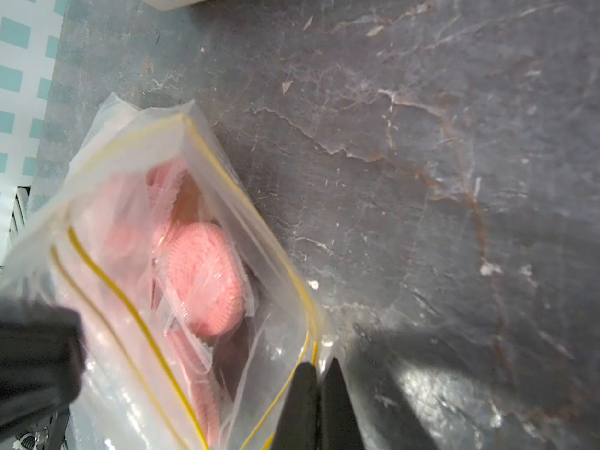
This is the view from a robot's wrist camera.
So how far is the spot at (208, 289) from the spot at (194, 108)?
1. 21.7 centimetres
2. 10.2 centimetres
2.
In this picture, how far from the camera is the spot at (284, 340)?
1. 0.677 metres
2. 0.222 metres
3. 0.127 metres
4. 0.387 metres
3.
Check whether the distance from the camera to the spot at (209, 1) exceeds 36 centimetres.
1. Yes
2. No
2.
